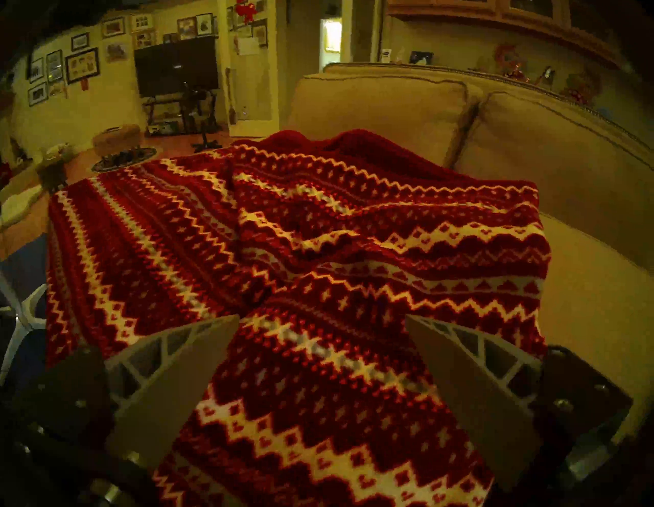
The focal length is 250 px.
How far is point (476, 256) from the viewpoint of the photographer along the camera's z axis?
0.177 meters

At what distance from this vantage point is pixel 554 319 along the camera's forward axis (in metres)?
0.231

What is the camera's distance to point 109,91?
3112mm

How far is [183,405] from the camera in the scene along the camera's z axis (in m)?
0.073

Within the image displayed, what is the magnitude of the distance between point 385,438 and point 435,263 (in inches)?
5.22

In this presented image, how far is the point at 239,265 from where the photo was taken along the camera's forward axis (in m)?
0.256

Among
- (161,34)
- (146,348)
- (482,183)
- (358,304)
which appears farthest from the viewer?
(161,34)

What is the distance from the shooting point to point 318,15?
9.732 feet

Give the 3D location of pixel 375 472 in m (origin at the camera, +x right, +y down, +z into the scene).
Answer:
(0.029, 0.119, 0.116)

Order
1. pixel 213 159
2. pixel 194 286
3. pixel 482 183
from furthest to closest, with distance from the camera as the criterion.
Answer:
1. pixel 213 159
2. pixel 482 183
3. pixel 194 286

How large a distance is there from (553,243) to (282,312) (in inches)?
16.42

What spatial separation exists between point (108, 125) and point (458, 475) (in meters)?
5.331

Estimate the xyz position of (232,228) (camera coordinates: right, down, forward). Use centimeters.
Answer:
(-10.6, -2.7, 28.9)

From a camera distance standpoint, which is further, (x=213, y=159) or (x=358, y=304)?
(x=213, y=159)

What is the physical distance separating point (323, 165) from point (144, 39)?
4831mm

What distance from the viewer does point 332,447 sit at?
131 mm

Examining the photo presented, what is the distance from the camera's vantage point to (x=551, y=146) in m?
0.417

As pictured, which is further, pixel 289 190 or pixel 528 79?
pixel 528 79

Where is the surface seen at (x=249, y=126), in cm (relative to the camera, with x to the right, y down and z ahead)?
(-100.6, -172.7, 330.2)

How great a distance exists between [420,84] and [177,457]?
801 millimetres

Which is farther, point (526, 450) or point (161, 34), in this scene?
point (161, 34)

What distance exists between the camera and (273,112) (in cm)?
320.6

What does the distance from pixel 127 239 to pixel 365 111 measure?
635mm
